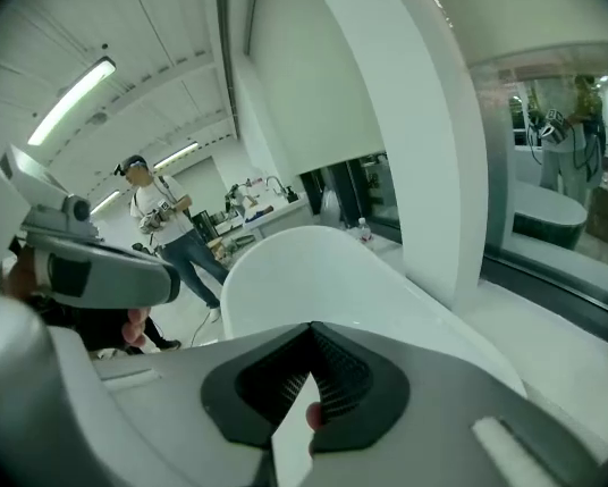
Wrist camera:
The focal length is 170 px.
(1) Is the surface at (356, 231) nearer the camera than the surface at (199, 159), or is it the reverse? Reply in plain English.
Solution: Between the surface at (199, 159) and the surface at (356, 231), the nearer to the camera turns out to be the surface at (356, 231).
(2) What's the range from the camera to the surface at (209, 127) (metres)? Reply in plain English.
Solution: Looking through the camera, the surface at (209, 127) is about 3.24 meters away.
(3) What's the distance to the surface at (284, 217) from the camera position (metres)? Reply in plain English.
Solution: Looking through the camera, the surface at (284, 217) is about 1.21 meters away.
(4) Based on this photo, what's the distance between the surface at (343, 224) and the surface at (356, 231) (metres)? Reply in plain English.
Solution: As the crow flies, the surface at (343, 224) to the surface at (356, 231) is 0.17 meters.
